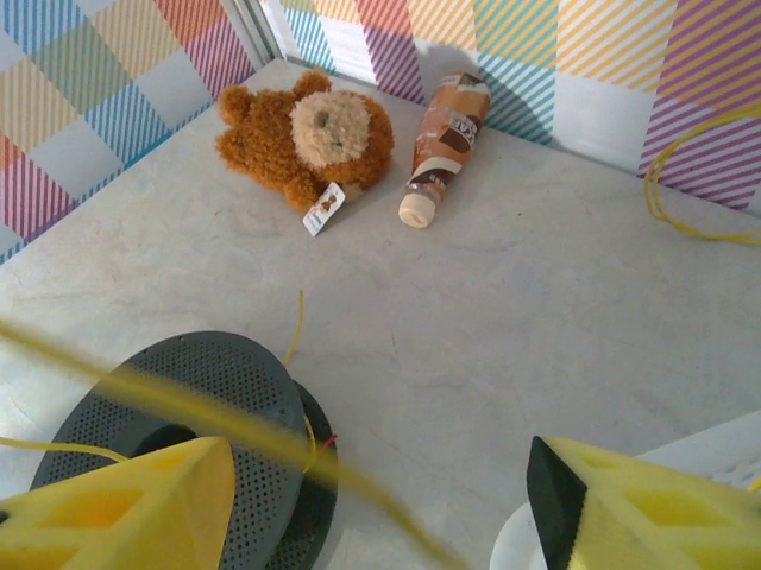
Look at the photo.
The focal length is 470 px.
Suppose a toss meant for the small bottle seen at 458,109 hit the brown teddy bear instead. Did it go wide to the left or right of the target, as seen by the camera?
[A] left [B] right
[A] left
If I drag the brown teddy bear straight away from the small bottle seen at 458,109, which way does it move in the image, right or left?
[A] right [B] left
[B] left
